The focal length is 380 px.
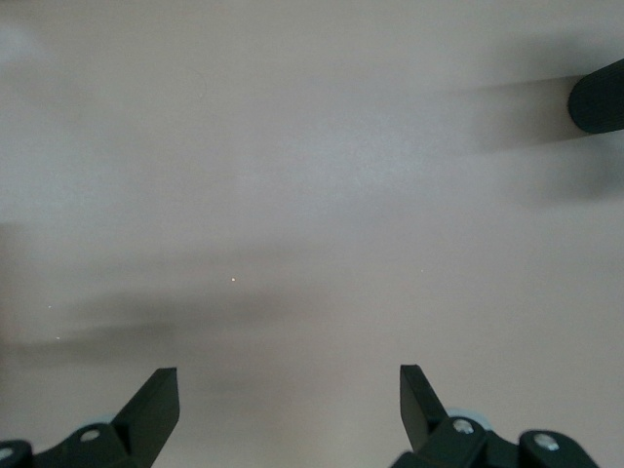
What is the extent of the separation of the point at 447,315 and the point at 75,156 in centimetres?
66.0

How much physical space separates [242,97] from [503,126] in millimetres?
416

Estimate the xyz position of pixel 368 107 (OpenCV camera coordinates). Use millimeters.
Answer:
(84, -201, 593)

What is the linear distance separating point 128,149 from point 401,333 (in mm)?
538

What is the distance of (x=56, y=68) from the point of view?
0.584 m

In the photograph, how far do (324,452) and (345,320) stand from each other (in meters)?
0.245

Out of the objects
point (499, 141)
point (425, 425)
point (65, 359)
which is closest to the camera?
point (425, 425)

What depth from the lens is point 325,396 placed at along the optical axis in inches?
25.48

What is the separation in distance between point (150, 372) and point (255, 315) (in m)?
0.209

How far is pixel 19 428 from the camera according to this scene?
0.652m

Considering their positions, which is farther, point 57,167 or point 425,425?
point 57,167

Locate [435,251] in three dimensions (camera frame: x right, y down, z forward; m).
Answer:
(0.198, 0.025, 0.619)

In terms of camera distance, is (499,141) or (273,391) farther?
(273,391)

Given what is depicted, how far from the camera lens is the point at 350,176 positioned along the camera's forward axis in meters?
0.605

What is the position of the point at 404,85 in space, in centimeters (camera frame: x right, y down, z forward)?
(14.0, -23.5, 58.9)

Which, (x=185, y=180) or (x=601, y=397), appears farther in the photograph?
(x=601, y=397)

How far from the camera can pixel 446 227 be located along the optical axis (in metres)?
0.614

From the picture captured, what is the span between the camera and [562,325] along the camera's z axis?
633 millimetres

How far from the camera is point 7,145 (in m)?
0.596

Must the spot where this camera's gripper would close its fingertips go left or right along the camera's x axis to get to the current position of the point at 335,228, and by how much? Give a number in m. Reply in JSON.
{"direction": "right", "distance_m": 0.045}

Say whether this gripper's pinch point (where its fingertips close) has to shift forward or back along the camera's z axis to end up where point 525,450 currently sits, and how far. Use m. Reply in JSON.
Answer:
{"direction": "back", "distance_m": 0.066}

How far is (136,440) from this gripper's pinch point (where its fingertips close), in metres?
0.066

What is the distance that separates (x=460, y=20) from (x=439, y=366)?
55.9 cm

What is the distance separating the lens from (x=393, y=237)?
61.6 cm

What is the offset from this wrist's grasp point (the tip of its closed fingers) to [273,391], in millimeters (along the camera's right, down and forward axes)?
(-60, 208, 482)

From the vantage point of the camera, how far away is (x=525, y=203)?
2.000 ft

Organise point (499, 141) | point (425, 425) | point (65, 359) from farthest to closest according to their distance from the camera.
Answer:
point (65, 359) → point (499, 141) → point (425, 425)
